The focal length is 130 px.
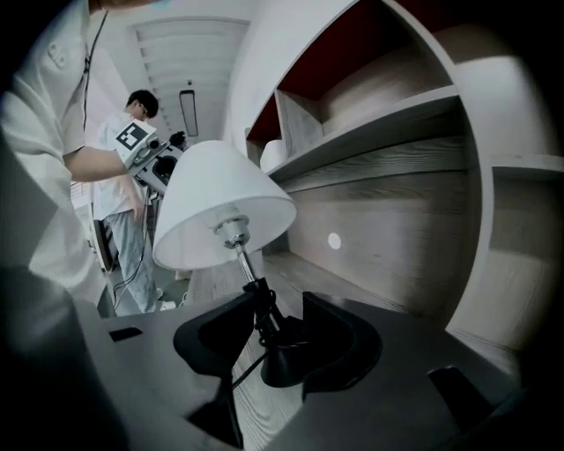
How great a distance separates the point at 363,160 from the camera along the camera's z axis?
9.43 inches

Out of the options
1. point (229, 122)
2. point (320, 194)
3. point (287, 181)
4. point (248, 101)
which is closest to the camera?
point (320, 194)

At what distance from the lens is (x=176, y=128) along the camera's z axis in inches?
79.49

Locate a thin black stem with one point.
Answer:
(254, 295)

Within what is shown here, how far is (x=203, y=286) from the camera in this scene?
0.395m

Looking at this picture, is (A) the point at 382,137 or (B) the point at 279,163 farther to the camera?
(B) the point at 279,163

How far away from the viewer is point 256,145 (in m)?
0.547

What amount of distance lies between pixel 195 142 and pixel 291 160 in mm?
4010

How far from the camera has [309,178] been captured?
40.7 centimetres

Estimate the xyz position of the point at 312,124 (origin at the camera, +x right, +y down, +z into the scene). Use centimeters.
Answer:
(8.3, -27.3, 31.1)

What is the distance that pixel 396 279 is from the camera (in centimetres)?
22.1

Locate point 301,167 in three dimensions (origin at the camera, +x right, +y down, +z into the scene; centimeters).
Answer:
(5.4, -15.3, 34.3)

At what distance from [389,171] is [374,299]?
283mm

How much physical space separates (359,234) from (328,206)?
0.124 m

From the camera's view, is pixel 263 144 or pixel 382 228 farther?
pixel 263 144

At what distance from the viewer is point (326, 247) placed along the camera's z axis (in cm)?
41.4

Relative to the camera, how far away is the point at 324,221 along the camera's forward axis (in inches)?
15.84

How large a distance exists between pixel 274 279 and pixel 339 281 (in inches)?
8.00
